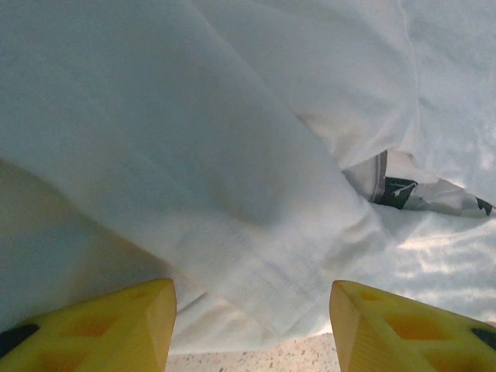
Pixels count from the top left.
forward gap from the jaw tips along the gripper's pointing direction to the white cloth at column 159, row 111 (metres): 0.015
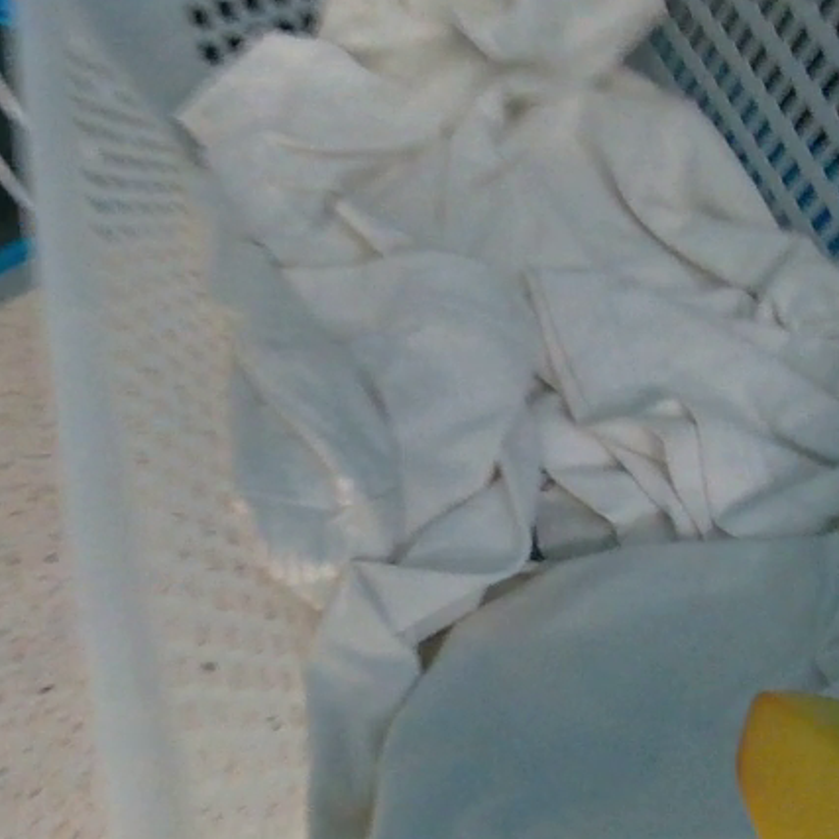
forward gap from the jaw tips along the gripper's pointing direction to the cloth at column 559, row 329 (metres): 0.204
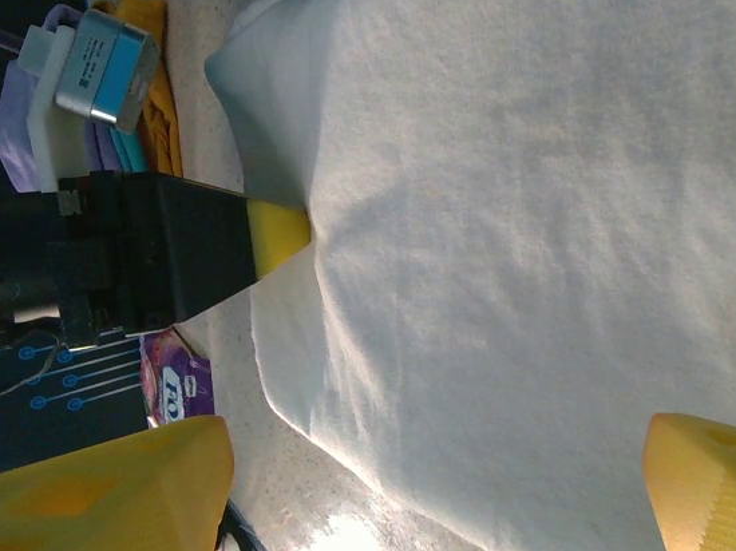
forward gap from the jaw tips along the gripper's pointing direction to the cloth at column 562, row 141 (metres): 0.077
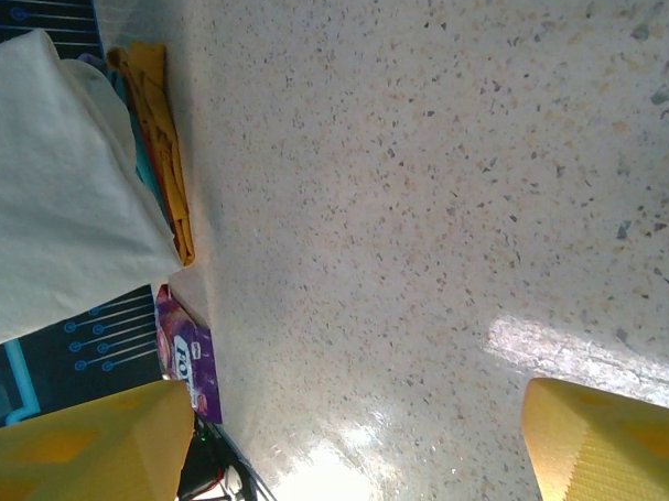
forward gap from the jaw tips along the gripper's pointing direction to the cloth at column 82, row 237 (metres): 0.233
